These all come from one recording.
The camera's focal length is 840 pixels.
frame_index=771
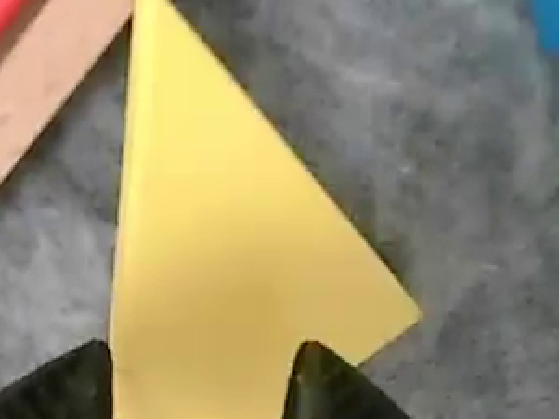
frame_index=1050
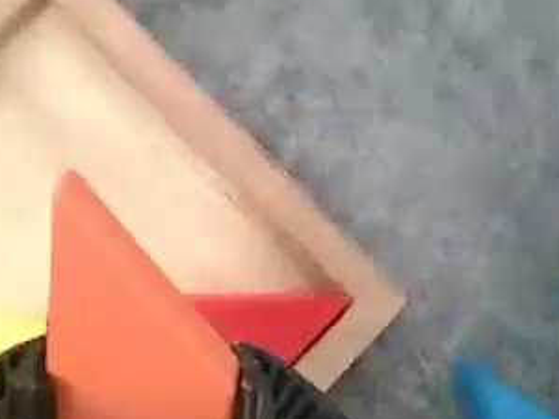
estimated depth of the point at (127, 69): 19 cm
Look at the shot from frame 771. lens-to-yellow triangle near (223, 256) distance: 13 cm
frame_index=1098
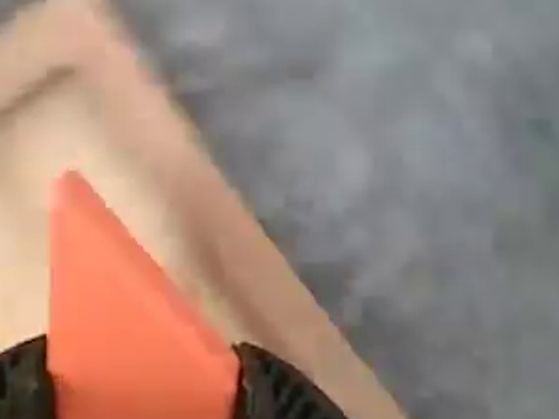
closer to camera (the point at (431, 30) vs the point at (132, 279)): The point at (132, 279)
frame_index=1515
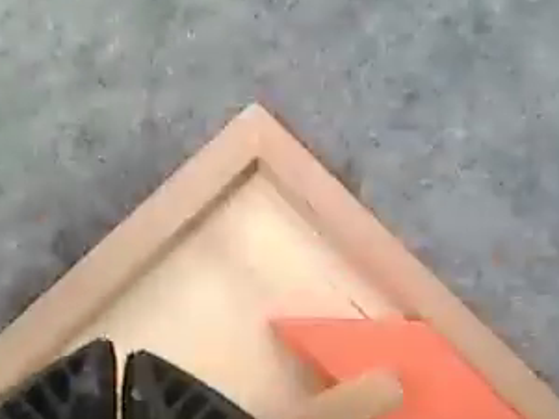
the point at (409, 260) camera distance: 20 cm
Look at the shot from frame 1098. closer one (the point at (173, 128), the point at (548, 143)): The point at (173, 128)
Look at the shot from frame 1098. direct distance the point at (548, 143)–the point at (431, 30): 3 cm
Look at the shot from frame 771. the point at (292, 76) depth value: 13 cm
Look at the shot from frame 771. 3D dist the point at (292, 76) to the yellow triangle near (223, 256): 3 cm
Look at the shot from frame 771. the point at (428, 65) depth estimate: 13 cm
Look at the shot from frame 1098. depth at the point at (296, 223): 16 cm
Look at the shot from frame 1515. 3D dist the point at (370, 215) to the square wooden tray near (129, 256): 6 cm
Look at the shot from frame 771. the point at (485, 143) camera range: 14 cm
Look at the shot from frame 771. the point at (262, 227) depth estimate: 13 cm
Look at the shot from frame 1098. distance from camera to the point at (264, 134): 15 cm
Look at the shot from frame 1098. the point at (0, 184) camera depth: 14 cm
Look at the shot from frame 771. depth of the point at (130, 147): 12 cm
